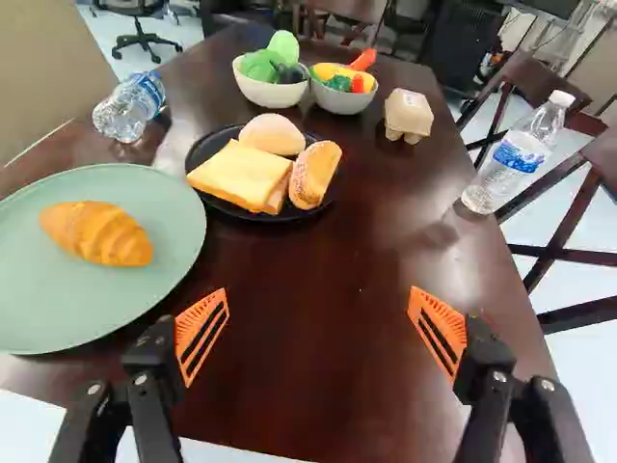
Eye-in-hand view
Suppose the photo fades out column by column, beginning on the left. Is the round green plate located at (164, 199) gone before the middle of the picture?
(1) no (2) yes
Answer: (2) yes
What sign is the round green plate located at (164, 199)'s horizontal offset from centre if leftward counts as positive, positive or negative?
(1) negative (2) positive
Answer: (2) positive
